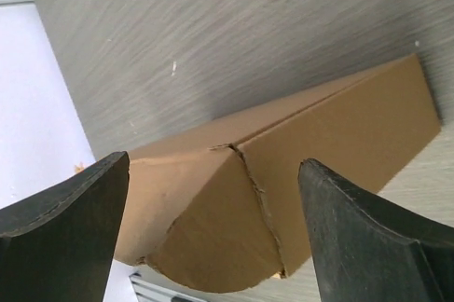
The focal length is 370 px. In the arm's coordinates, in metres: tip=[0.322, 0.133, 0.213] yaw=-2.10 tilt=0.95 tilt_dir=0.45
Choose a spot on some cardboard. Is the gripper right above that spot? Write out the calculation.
Cardboard: pixel (213, 217)
Going straight down, the gripper lands at: (243, 151)
Offset right in the image ≈ 0.010 m (measured in the arm's xy plane; from this camera angle, the point appears left of the landing spot)
Offset up in the image ≈ -0.016 m
Image right, in the arm's axes = (cos(yaw), sin(yaw)) = (cos(-2.10), sin(-2.10)) = (-0.505, -0.863)
Image up, in the arm's axes = (-sin(yaw), cos(yaw)) = (0.863, -0.505)
Move = offset right * image right + offset up * image up = 0.010 * (-0.505, -0.863) + (-0.016) * (0.863, -0.505) = (-0.019, -0.001) m
Goal = tip + move = (0.322, 0.133) + (-0.019, -0.001) = (0.303, 0.132) m
Distance to move = sqrt((-0.019)^2 + (-0.001)^2) = 0.019 m
Lined up (within 0.02 m)? 0.019 < 0.02, so yes
